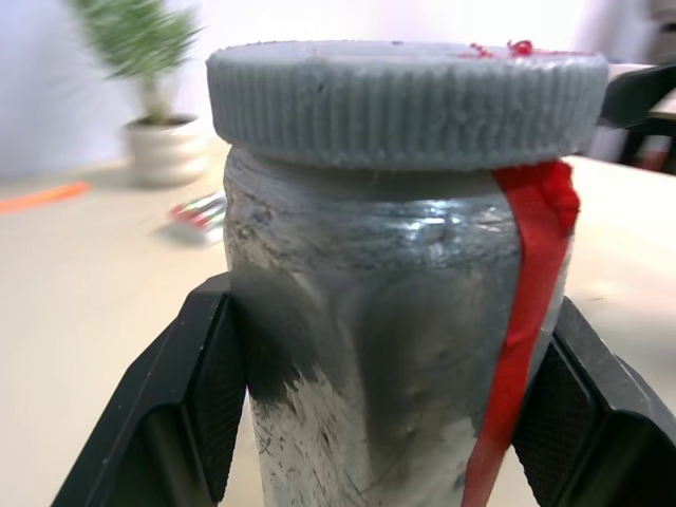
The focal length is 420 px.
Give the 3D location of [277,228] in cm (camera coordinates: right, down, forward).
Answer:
(-0.9, -0.4, 6.1)

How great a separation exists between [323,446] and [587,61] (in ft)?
0.226

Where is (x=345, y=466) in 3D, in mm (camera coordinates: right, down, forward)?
(1, 35, 68)

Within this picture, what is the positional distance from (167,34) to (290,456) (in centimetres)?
51.2

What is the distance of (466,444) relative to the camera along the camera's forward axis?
6.5 centimetres

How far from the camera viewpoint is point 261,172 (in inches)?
2.39

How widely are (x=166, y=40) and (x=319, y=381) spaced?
51.4 cm

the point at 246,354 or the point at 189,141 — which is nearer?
the point at 246,354

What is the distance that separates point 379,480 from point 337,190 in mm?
47

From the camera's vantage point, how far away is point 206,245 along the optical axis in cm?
39.3

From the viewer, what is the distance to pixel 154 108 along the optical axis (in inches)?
20.96

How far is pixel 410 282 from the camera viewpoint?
55 mm

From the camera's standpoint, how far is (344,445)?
6.6cm

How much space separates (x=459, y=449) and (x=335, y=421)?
0.066 feet

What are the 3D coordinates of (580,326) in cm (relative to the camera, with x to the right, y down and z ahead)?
(4.0, 1.2, 6.9)

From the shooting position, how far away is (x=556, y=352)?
0.065 meters

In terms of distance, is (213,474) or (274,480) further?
(274,480)

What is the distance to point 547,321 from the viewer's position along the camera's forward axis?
0.206 ft

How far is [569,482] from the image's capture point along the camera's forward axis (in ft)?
0.204

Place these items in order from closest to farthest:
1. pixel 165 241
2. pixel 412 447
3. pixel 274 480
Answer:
pixel 412 447
pixel 274 480
pixel 165 241

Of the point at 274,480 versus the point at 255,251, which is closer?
the point at 255,251

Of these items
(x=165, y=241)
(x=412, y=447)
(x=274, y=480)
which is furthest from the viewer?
(x=165, y=241)

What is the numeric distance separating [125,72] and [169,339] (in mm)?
562
